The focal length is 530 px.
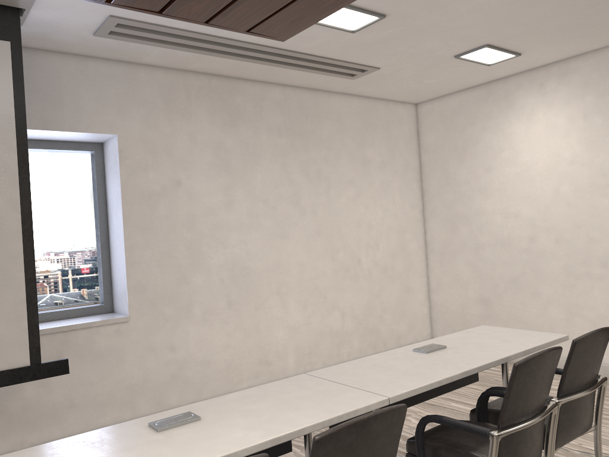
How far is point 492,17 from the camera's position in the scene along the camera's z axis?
3776mm

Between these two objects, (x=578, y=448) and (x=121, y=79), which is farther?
(x=121, y=79)

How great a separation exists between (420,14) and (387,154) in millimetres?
2421

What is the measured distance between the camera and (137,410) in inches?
162

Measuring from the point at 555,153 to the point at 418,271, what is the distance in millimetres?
1996

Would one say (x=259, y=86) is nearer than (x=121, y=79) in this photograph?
No

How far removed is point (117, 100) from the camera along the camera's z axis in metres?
4.14

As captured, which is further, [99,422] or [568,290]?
[568,290]

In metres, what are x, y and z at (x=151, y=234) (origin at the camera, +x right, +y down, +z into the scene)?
(-1.24, 0.04, 4.26)

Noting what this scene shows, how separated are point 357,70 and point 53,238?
2.98m

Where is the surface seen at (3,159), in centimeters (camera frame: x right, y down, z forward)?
(-176, -40, 308)

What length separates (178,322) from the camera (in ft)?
14.3

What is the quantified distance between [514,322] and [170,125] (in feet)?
12.8

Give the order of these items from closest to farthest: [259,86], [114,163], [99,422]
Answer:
[99,422] < [114,163] < [259,86]

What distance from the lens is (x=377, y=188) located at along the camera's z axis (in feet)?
19.2

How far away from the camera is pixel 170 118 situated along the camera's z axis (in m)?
4.40

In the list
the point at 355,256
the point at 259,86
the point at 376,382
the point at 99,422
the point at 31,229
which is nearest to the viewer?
the point at 376,382

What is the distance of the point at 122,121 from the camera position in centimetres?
416

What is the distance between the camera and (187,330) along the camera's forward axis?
4.41 m

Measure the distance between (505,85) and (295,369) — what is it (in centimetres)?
354

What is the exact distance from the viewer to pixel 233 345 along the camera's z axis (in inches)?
184

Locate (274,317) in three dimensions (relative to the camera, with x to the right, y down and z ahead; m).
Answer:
(-0.28, 0.83, 4.94)

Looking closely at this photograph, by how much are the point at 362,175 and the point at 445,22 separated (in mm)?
2154
